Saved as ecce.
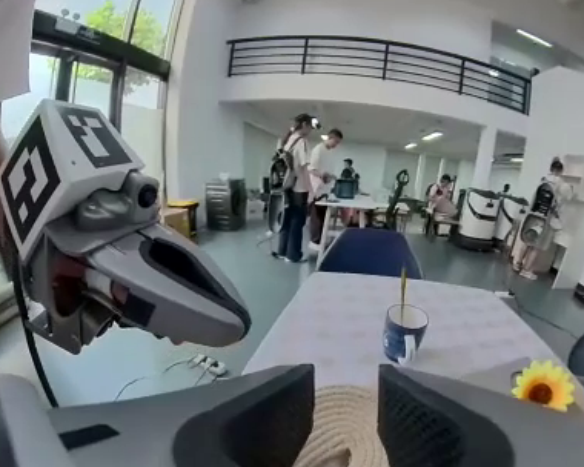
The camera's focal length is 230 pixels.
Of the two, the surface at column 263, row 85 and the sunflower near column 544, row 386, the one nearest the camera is the sunflower near column 544, row 386.
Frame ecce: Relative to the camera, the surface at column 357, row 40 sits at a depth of 3.48 m.
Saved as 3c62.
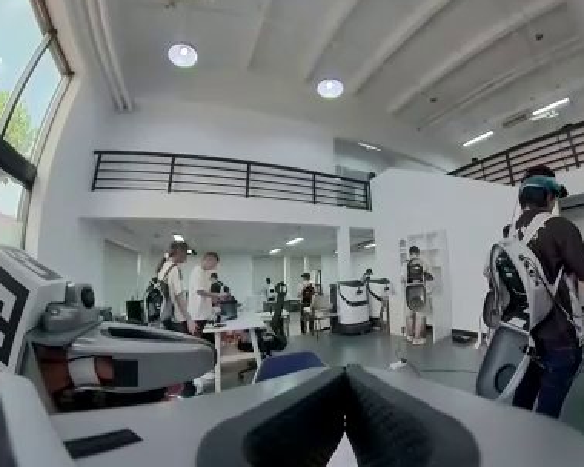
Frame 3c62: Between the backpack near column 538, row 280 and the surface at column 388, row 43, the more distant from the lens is the surface at column 388, row 43.
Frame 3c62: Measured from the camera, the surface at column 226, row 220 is 4.48 m away.
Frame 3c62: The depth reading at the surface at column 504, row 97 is 4.31 m.
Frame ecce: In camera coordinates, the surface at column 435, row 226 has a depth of 3.86 m.
